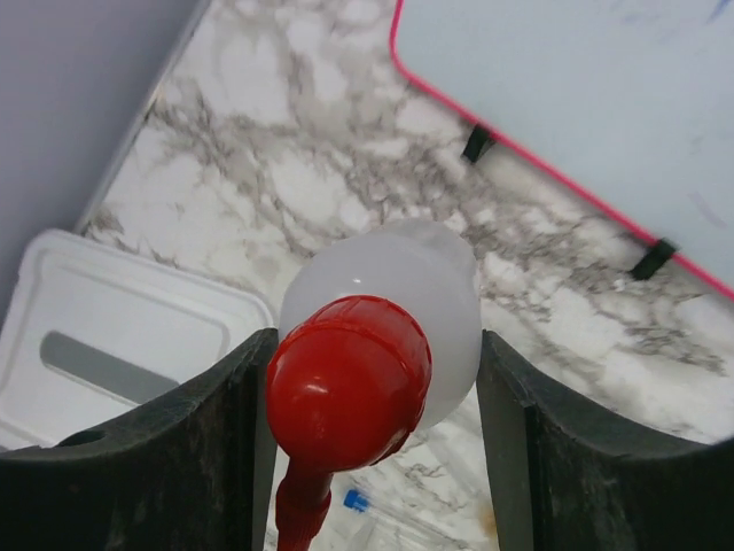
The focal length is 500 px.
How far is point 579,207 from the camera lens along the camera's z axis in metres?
0.37

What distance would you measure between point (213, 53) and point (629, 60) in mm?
382

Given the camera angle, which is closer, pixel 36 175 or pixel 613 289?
pixel 613 289

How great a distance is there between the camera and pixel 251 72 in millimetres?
479

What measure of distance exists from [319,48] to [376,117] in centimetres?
9.2

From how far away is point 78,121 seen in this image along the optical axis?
0.51 meters

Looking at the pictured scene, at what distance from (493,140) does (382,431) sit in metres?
0.33

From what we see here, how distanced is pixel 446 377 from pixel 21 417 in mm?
518

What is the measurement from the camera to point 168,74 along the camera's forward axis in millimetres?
517

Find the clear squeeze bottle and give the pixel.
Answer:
[421, 284]

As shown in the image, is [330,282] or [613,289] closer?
[330,282]

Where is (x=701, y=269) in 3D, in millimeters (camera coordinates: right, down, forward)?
(218, -4, 310)

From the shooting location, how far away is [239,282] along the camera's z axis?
1.490 ft

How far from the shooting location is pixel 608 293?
1.166ft

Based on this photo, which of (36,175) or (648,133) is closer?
(648,133)

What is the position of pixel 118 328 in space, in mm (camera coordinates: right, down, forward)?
(-228, 49, 472)

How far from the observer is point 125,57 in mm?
518

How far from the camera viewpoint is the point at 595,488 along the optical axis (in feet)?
0.17

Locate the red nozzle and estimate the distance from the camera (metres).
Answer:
(349, 382), 0.092 metres
